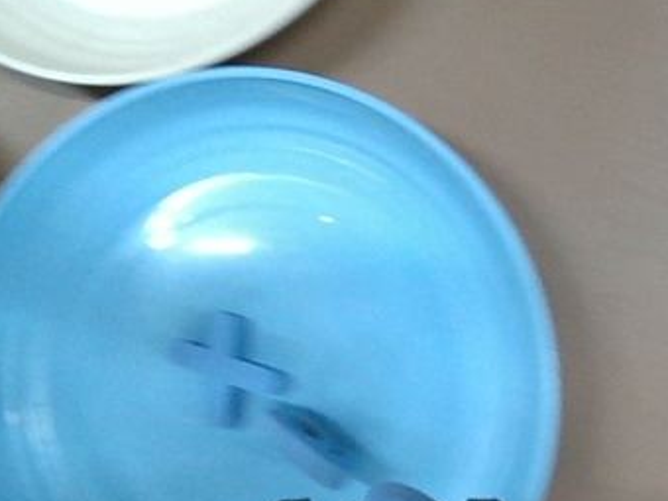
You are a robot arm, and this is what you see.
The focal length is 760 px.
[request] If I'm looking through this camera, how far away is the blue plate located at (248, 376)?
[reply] 0.258m
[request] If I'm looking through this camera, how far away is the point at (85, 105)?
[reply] 0.290m
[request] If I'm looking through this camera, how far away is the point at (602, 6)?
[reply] 0.241m
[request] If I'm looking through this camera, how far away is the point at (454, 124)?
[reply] 0.252m
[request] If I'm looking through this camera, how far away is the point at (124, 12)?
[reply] 0.282m
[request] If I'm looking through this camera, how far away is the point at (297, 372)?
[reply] 0.258m
